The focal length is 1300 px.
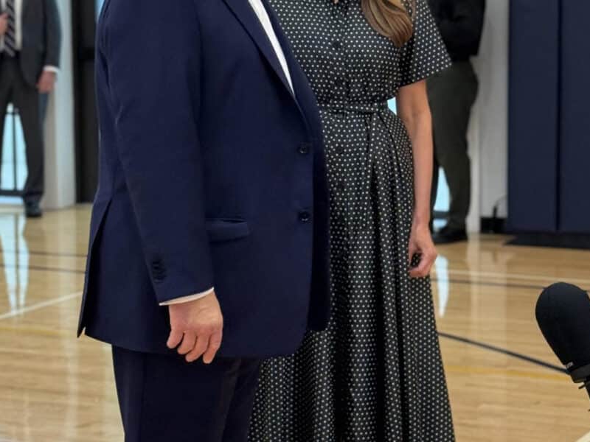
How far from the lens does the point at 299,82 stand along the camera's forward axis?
6.60 ft

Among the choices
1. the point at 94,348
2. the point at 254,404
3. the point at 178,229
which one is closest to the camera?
the point at 178,229

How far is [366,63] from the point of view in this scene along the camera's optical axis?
9.18 ft

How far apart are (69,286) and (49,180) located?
321 centimetres

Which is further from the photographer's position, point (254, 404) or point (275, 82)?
point (254, 404)

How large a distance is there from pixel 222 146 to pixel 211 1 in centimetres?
21

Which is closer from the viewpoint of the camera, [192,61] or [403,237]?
[192,61]

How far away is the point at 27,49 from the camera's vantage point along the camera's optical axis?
8576mm

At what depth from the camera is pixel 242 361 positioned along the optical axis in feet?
6.74

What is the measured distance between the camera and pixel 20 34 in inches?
337

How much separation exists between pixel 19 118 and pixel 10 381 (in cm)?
482

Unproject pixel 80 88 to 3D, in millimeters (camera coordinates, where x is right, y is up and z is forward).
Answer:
(-1553, 965, 9470)

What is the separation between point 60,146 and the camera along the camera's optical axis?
30.3 feet

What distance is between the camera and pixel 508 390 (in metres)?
4.24

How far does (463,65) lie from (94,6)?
10.7 ft

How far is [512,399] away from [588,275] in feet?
7.46

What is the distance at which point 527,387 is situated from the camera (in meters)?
4.27

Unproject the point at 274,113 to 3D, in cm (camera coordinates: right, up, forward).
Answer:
(-3, 16, 194)

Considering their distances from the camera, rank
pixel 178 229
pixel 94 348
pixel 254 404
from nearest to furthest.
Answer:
1. pixel 178 229
2. pixel 254 404
3. pixel 94 348

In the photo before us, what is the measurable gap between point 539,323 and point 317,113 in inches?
22.4

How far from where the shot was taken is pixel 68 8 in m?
9.34

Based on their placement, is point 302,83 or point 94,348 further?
point 94,348

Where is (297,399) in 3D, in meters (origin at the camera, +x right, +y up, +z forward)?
(0.01, -0.40, 2.91)
